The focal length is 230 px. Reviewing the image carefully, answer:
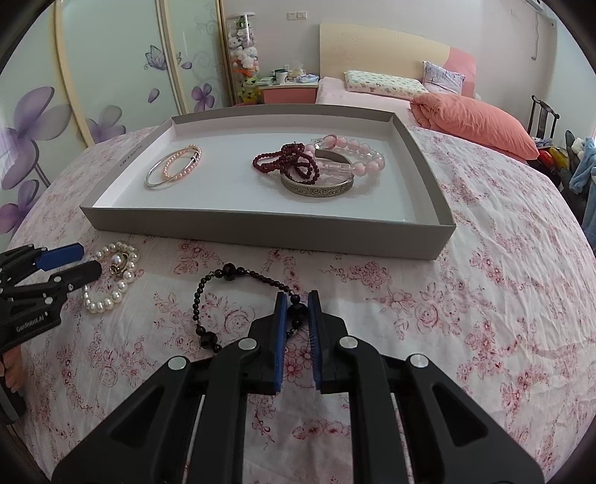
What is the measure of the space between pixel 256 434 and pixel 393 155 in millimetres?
272

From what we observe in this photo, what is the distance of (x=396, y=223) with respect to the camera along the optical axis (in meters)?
0.120

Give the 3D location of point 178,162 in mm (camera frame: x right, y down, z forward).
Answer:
(-146, -97, 242)

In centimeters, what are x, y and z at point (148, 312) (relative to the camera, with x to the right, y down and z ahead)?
(-10.0, 4.8, 12.5)

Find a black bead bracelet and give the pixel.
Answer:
[209,298]

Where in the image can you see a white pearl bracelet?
[112, 279]

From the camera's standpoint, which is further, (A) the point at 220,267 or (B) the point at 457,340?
(A) the point at 220,267

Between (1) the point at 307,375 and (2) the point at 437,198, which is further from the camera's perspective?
(2) the point at 437,198

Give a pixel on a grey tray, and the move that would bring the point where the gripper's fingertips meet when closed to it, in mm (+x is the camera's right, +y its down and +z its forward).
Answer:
(261, 229), offset (-23, -44, 10)

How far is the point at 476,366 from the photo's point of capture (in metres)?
0.091

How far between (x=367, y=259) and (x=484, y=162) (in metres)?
0.283

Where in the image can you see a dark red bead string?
(287,162)

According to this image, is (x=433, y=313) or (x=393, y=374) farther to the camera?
(x=433, y=313)

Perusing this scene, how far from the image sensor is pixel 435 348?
0.105m

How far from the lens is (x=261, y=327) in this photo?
0.090 meters

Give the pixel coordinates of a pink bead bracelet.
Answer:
(358, 149)

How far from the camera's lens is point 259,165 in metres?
0.215

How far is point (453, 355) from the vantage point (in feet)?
0.327

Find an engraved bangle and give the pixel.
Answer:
[317, 186]

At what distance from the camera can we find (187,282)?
5.52 inches

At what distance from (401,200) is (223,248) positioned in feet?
0.488

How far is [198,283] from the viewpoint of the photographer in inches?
5.52

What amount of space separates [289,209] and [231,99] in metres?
2.339
